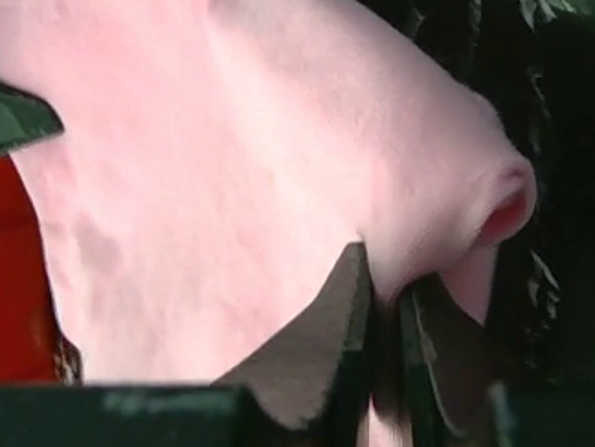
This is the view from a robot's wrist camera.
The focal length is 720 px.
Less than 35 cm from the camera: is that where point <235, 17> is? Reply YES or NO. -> YES
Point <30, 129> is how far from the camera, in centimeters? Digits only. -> 28.5
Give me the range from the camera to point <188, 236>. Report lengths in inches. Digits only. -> 9.8
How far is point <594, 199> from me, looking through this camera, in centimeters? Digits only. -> 14.3
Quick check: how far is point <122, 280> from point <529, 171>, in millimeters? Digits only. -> 199
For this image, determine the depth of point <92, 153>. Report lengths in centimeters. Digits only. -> 28.2
